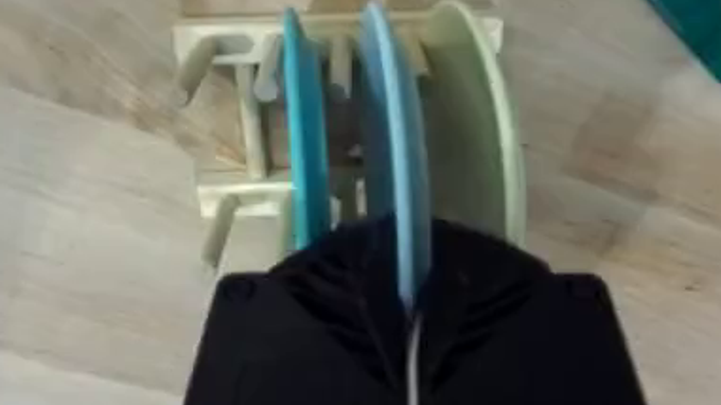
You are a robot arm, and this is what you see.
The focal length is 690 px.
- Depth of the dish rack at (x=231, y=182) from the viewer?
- 11.6 inches
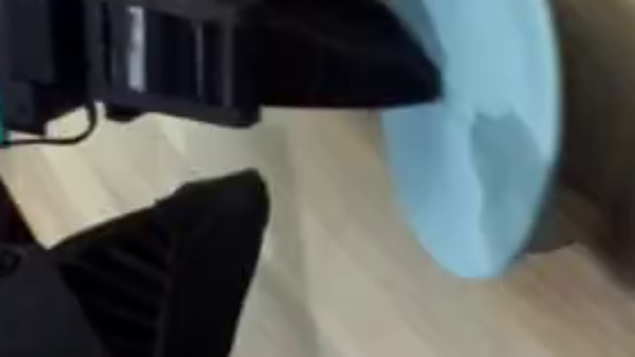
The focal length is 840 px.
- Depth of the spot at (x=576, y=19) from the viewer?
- 9.2 inches
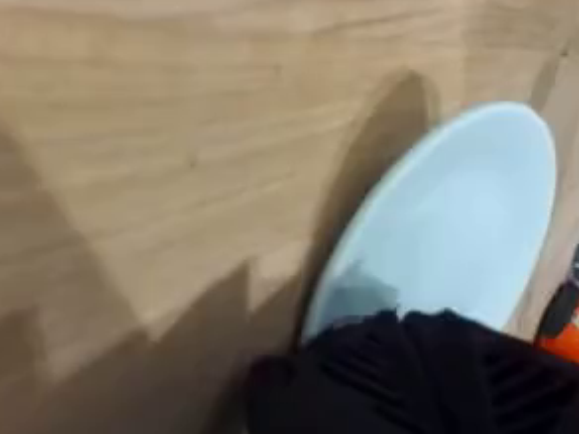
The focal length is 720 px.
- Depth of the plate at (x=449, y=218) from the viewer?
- 8.3 inches
